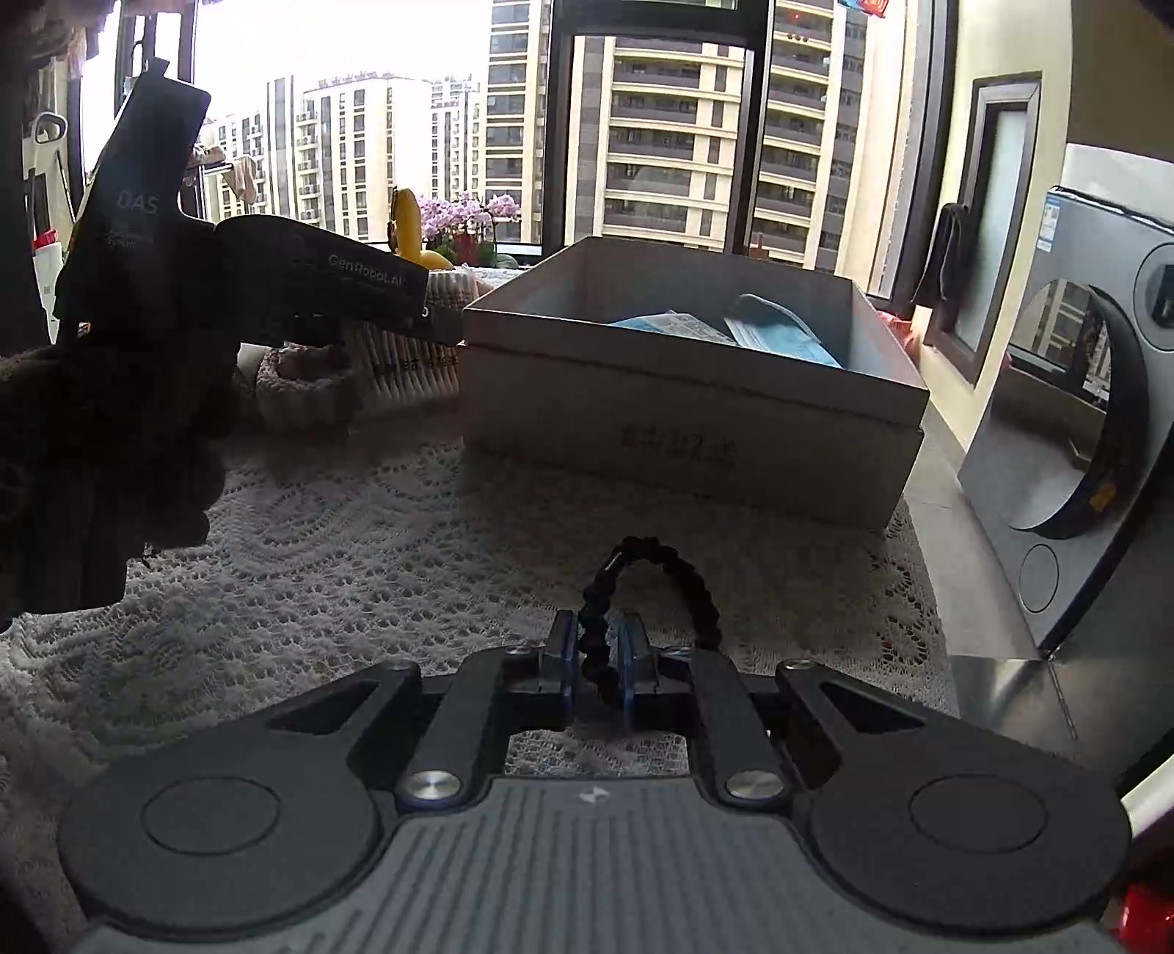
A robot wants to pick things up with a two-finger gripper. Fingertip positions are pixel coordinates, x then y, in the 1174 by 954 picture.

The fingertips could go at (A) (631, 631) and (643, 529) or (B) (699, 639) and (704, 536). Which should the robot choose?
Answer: A

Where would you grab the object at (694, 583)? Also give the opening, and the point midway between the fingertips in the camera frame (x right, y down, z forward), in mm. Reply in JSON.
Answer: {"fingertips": [[631, 639], [654, 521]], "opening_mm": 59, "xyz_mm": [18, 28, 190]}

